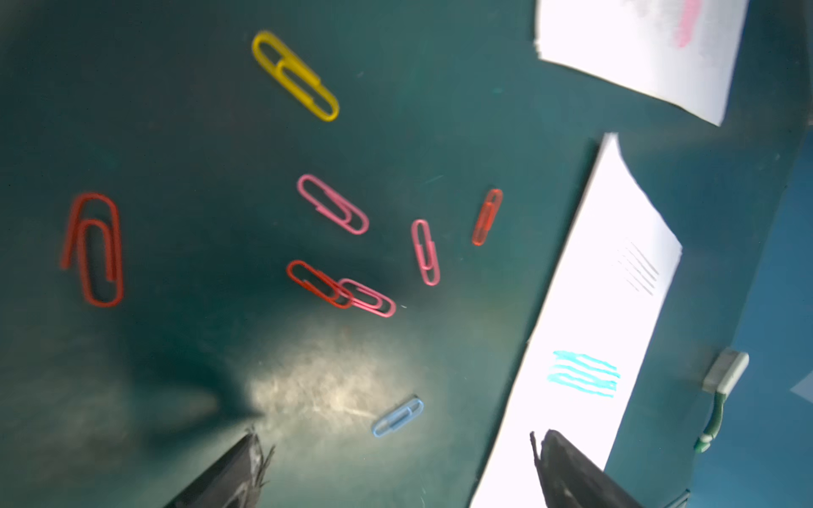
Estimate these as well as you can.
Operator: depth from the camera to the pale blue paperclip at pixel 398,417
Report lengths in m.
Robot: around 0.143m
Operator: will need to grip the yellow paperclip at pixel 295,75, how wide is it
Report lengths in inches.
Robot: around 0.4in
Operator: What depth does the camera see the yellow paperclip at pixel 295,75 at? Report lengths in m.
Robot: around 0.093m
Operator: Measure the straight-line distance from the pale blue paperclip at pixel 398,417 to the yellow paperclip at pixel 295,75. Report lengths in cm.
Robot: around 14.1cm
